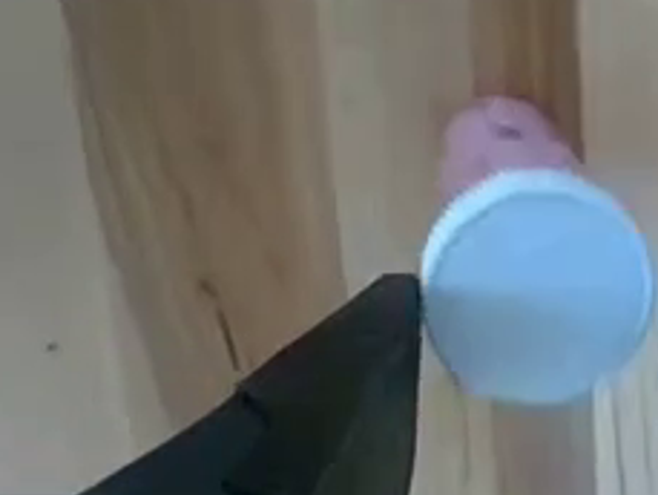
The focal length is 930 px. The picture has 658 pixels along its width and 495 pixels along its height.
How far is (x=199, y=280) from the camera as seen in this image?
175mm

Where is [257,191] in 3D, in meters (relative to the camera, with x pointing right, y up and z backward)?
(-0.012, 0.010, -0.167)

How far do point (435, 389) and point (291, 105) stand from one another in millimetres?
58

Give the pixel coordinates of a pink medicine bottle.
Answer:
(504, 153)

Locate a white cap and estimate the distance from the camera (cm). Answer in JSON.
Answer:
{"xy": [535, 289], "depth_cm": 10.2}

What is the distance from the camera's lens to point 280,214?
16.8 cm

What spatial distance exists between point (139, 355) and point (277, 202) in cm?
4.0

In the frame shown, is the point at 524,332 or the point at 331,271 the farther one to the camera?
the point at 331,271

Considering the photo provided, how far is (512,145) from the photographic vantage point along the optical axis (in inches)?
5.13

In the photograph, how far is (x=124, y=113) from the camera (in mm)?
167

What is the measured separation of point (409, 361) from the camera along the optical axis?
90 millimetres

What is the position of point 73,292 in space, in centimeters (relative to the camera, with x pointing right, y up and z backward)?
(-4.5, -0.8, -18.0)

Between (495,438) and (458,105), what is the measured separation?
6.3 cm

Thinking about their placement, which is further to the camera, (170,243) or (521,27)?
(170,243)

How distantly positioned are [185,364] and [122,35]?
0.199ft

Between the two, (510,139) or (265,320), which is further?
(265,320)

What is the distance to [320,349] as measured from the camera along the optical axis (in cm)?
8.5

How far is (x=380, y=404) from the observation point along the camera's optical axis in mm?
79

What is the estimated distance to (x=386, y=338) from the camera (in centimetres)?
8.7
